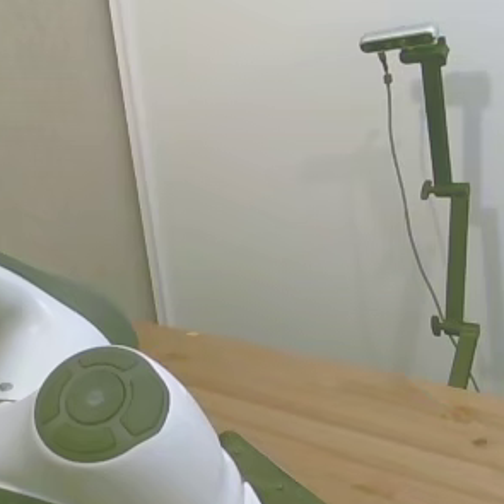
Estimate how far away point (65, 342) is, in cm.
44.1
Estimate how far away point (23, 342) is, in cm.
44.2
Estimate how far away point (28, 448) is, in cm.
36.0
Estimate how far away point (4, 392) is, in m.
0.42
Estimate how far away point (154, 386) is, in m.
0.35
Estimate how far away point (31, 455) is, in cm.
35.9
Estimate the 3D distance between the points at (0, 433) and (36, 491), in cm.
3.8
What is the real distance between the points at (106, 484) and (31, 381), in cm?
10.3
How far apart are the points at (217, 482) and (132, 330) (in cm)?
13.3
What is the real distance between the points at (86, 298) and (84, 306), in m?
0.007
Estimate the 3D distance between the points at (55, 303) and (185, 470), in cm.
15.5
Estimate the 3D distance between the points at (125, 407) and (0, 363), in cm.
13.0
